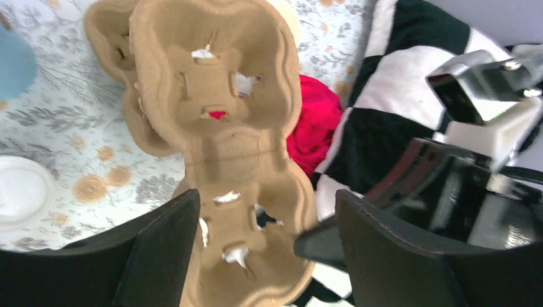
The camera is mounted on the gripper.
**Question:** From the tips of the fingers, how far is it to the lid at (27, 181)?
**Answer:** 36.6 cm.

**Question:** In this wrist-cam shot, is the red cloth at (310, 139) on the left or the right side of the fingers?
**Answer:** Right.

**Question:** I'm aiming for the tan pulp cup carrier at (146, 33): left or right from here?
**Answer:** Left.

**Question:** Along the gripper's forward direction, how far do the fingertips have left to the red cloth at (310, 139)?
**Answer:** 27.4 cm.

